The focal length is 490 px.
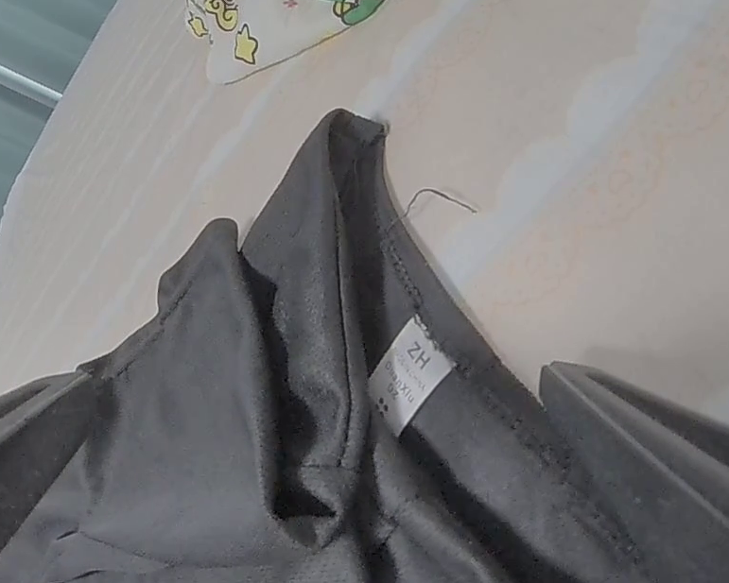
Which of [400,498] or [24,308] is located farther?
[24,308]

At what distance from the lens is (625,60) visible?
4.45 inches

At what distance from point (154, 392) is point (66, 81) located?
64.09 inches

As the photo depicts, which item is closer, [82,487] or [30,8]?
[82,487]

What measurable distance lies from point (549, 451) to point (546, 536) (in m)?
0.017

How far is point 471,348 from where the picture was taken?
13.0cm

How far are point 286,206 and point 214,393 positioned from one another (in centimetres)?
6.9

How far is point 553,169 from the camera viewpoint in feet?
0.411

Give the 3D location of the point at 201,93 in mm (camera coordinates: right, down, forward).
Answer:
(-113, -134, 309)

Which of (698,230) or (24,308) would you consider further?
(24,308)

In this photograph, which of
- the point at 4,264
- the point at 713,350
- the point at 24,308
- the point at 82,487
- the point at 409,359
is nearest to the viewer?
the point at 713,350

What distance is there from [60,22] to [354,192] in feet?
5.235

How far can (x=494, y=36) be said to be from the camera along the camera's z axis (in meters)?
0.144

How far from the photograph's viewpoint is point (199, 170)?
277mm

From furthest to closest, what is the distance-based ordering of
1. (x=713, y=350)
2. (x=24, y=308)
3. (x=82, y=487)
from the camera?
1. (x=24, y=308)
2. (x=82, y=487)
3. (x=713, y=350)

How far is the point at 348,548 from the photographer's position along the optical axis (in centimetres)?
12.0

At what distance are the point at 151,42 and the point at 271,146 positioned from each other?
0.384m

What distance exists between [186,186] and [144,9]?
52.8cm

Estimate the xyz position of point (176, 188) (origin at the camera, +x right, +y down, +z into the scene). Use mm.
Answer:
(-119, -61, 293)

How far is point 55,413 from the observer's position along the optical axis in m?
0.079

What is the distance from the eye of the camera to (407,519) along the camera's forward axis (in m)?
0.115

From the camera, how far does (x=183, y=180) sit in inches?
11.32

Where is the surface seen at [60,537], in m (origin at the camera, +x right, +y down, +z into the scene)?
(-0.164, 0.151, 0.249)
